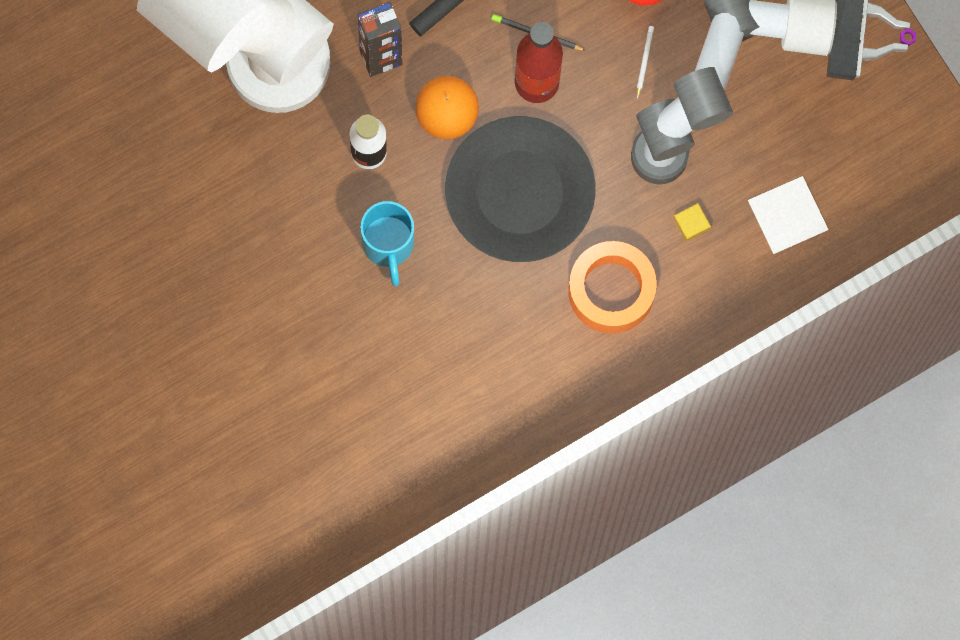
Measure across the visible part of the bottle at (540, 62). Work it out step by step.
Actual span ≈ 6.0 cm
Edges: (516, 59), (561, 65)
Apparent span = √((561 − 516)² + (65 − 59)²) = 45 px
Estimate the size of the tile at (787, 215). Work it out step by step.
Actual span ≈ 7.9 cm
Edges: (761, 227), (815, 203)
Apparent span = √((815 − 761)² + (227 − 203)²) = 59 px
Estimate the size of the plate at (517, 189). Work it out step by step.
Actual span ≈ 19.9 cm
Edges: (445, 189), (595, 189)
Apparent span = 595 − 445 = 150 px
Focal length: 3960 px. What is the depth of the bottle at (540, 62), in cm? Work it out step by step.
Distance = focal length × actual span ÷ apparent span = 3960 × 6.0 ÷ 45 = 528.0 cm
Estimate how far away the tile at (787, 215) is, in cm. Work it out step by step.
Distance = focal length × actual span ÷ apparent span = 3960 × 7.9 ÷ 59 = 530.2 cm
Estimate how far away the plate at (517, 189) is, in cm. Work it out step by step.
Distance = focal length × actual span ÷ apparent span = 3960 × 19.9 ÷ 150 = 525.4 cm
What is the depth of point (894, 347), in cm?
555.6
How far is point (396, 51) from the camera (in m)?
5.22
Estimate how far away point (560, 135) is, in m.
5.26
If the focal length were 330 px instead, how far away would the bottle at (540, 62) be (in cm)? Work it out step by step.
Distance = focal length × actual span ÷ apparent span = 330 × 6.0 ÷ 45 = 44.0 cm
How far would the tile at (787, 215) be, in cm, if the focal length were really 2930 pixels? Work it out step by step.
Distance = focal length × actual span ÷ apparent span = 2930 × 7.9 ÷ 59 = 392.3 cm
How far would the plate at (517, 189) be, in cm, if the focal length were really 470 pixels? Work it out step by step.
Distance = focal length × actual span ÷ apparent span = 470 × 19.9 ÷ 150 = 62.4 cm
